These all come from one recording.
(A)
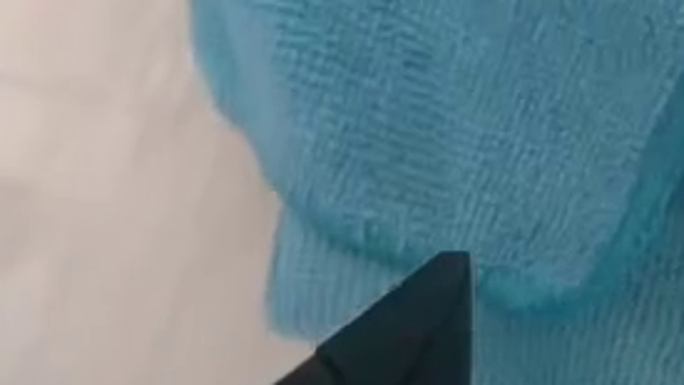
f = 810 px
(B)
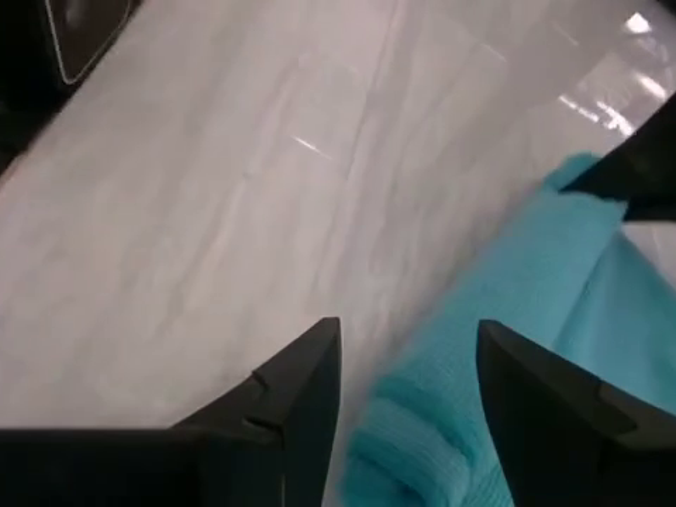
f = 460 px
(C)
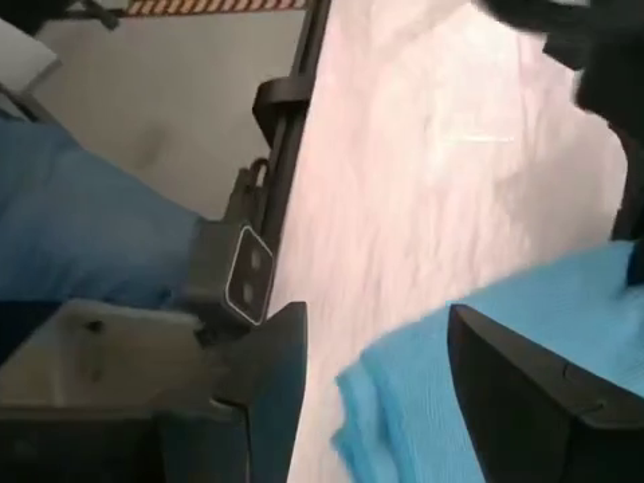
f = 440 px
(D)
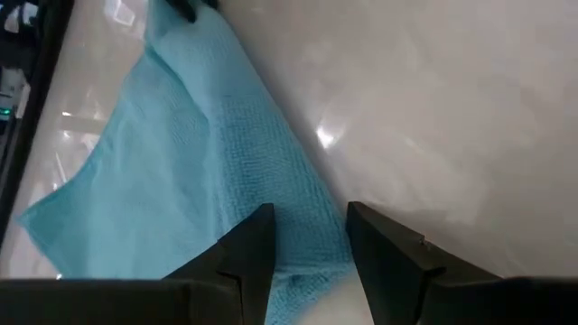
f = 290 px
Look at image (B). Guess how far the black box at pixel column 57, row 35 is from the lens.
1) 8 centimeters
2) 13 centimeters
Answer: 2
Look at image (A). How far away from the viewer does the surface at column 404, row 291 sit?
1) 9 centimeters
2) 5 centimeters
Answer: 1
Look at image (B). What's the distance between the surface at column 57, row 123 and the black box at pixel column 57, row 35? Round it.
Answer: 3 centimeters
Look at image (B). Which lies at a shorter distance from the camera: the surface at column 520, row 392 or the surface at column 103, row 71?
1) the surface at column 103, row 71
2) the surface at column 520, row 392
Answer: 2
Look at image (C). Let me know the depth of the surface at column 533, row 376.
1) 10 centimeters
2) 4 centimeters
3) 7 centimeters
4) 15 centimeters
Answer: 3
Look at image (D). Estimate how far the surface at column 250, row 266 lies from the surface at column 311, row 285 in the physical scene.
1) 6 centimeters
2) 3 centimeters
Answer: 1
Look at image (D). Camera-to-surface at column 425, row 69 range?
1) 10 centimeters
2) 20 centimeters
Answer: 1
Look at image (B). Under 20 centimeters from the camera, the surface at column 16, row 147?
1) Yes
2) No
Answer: 1
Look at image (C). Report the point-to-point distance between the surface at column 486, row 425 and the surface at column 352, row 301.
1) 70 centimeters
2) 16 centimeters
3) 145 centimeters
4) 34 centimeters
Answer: 2
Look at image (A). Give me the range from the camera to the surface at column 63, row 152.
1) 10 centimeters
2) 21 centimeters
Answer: 2
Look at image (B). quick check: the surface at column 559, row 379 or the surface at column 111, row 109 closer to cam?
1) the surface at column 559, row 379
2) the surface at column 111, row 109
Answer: 1
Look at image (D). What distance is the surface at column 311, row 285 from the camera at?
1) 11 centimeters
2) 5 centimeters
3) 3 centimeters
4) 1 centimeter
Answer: 1
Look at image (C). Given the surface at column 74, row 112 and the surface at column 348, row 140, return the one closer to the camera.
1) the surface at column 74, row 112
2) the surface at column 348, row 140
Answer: 2
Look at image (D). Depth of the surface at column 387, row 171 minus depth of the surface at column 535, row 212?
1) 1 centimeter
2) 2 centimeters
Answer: 2
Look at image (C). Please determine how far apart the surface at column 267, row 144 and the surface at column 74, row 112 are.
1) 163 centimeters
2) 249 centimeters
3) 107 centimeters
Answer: 1
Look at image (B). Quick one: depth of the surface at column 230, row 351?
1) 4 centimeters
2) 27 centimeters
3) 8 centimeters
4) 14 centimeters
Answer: 4
